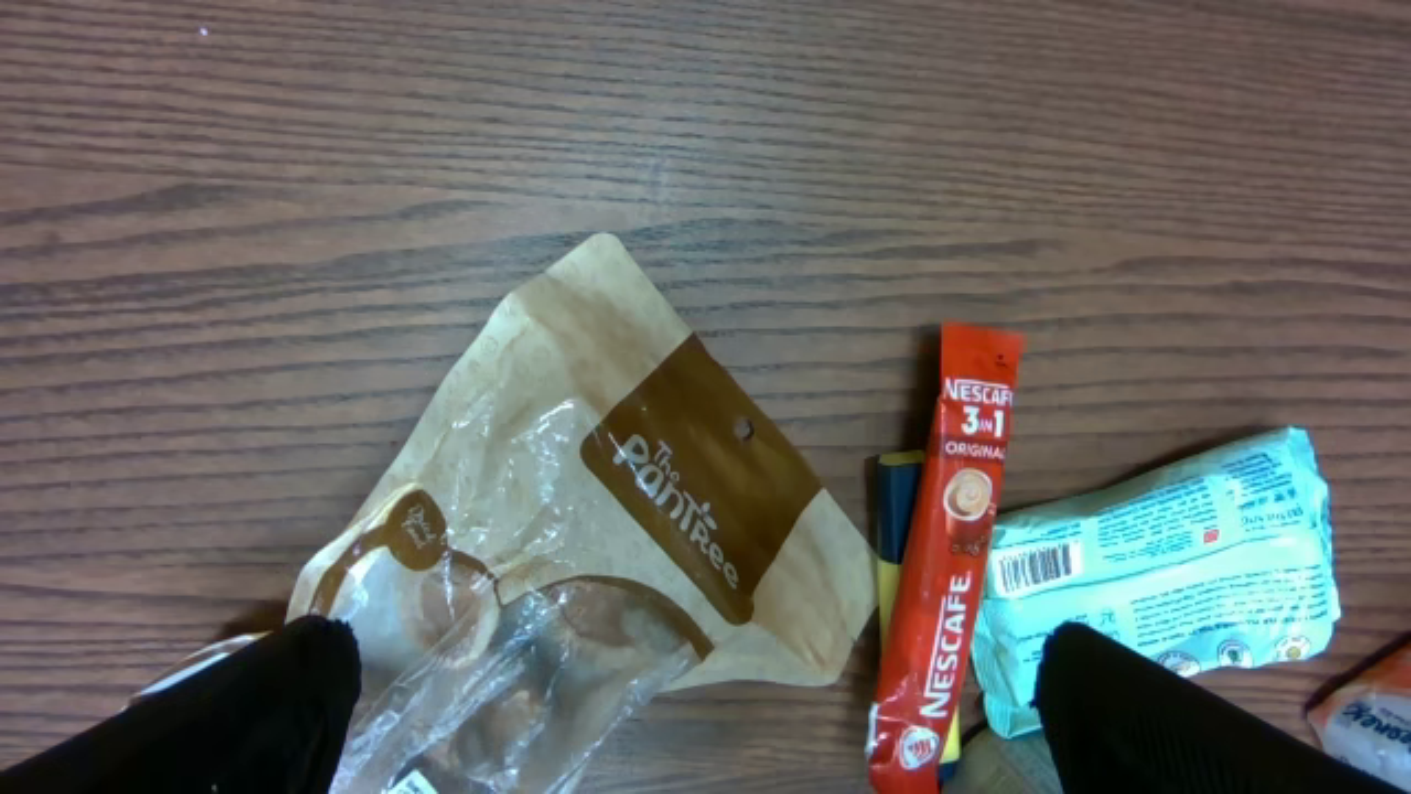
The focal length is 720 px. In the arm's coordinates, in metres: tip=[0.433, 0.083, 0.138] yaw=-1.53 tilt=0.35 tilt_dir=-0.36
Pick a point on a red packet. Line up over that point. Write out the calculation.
Red packet: pixel (949, 548)
Going straight down, the gripper lands at: (646, 476)
Gap right in the image ≈ 0.095 m
Gap up in the image ≈ -0.027 m
Image right, in the arm's axes = (cos(yaw), sin(yaw)) = (cos(-1.53), sin(-1.53)) = (0.041, -0.999)
Image up, in the arm's axes = (-sin(yaw), cos(yaw)) = (0.999, 0.041)
Move = gap right × image right + gap up × image up = 0.095 × (0.041, -0.999) + (-0.027) × (0.999, 0.041) = (-0.023, -0.096) m
Goal = tip + move = (0.433, 0.083) + (-0.023, -0.096) = (0.410, -0.013) m
Length of the move = √((-0.023)² + (-0.096)²) = 0.099 m
Lined up already (within 0.02 m)? 0.099 ≥ 0.02, so no
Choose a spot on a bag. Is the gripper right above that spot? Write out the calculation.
Bag: pixel (600, 552)
Going straight down, the gripper lands at: (646, 476)
Gap right in the image ≈ -0.014 m
Gap up in the image ≈ -0.023 m
Image right, in the arm's axes = (cos(yaw), sin(yaw)) = (cos(-1.53), sin(-1.53)) = (0.041, -0.999)
Image up, in the arm's axes = (-sin(yaw), cos(yaw)) = (0.999, 0.041)
Move = gap right × image right + gap up × image up = -0.014 × (0.041, -0.999) + (-0.023) × (0.999, 0.041) = (-0.024, 0.013) m
Goal = tip + move = (0.433, 0.083) + (-0.024, 0.013) = (0.409, 0.096) m
Length of the move = √((-0.024)² + 0.013²) = 0.027 m
Lined up (within 0.02 m)? 0.027 ≥ 0.02, so no
